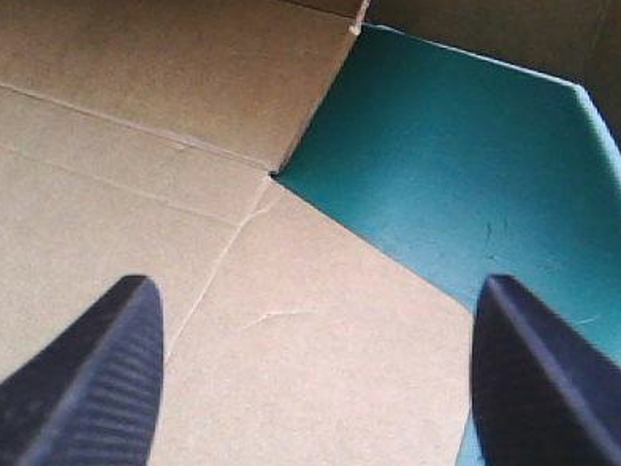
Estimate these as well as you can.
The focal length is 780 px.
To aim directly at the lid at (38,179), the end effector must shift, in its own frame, down.
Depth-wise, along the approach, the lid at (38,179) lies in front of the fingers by 183 millimetres.
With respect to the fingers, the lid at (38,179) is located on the left.
